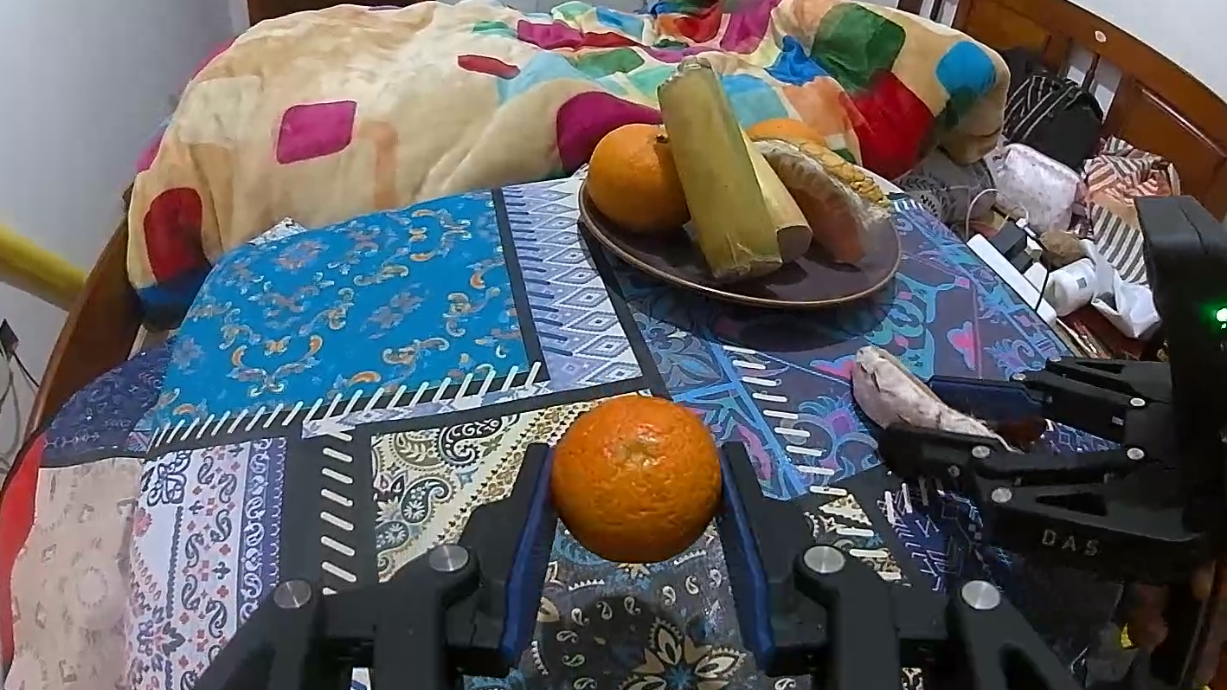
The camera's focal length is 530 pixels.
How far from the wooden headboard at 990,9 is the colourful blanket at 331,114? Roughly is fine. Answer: 65 in
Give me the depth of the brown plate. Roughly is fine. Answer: 11 in
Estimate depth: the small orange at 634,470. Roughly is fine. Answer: 4 in
